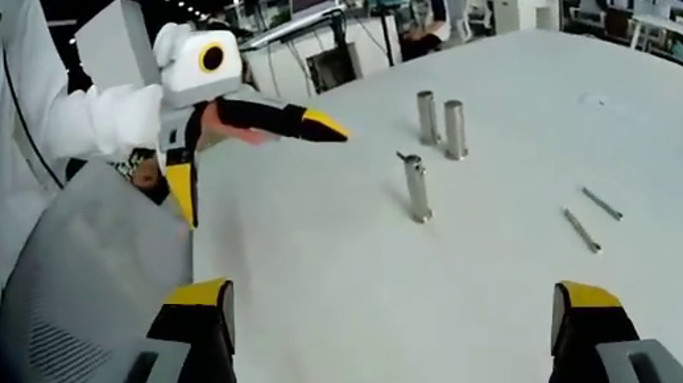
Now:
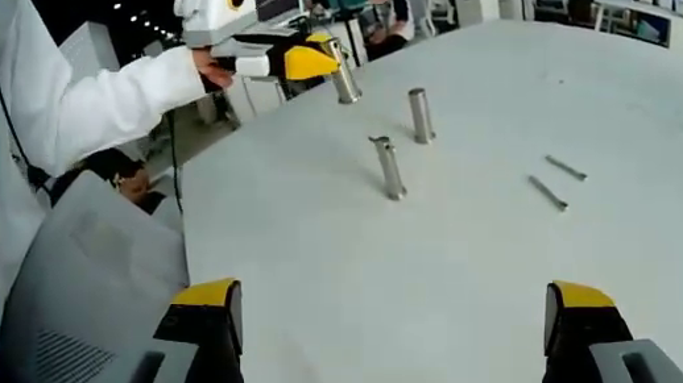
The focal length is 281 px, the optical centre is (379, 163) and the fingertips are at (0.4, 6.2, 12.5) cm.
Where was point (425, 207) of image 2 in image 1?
[452, 233]
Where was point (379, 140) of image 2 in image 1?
[408, 158]
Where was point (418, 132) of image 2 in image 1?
[450, 147]
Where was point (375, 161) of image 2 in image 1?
[402, 179]
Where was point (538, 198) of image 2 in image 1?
[571, 236]
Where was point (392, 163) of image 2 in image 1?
[420, 185]
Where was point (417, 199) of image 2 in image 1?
[444, 223]
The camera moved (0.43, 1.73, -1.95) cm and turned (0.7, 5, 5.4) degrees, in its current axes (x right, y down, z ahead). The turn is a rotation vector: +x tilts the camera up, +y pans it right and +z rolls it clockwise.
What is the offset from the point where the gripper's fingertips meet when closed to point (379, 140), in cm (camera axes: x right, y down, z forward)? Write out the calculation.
Same point in image 1: (408, 158)
Lens distortion: small
Corrected for the turn = (408, 158) rotated by (-0.7, -5, -5.4) degrees = (383, 160)
Disparity in y = 160 - 140 = 20 px
Pixels from centre = 160 - 163 = -3 px
Depth = (focal length · move down - pixels from centre · move ahead) / disparity = (281 · 1.73 - (-3) · (-1.95)) / 20 = (486.13 - 5.85) / 20 = 480.28 / 20 = 24.0 cm
Right of the camera = (x - centre x) · depth / focal length = (379 - 379) · 24.0 / 281 = 0.0 cm
Down from the camera = (y - centre y) · depth / focal length = (140 - 163) · 24.0 / 281 = -2.0 cm
From the fingertips = (right, down, depth) - fingertips = (0.0, -2.0, 24.0) - (0.4, 6.2, 12.5) = (-0.4, -8.2, 11.5) cm
Would the fingertips close on that exact spot? no
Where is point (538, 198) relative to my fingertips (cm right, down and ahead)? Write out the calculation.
Same point in image 1: (571, 236)
Lens distortion: too large to triangulate
Depth by eye ≈ 21.9 cm
Right of the camera ≈ 14.0 cm
Down from the camera ≈ 3.1 cm
From the fingertips = (right, down, depth) - fingertips = (14.0, 3.1, 21.9) - (0.4, 6.2, 12.5) = (13.6, -3.1, 9.4) cm
Would the fingertips close on that exact spot? no
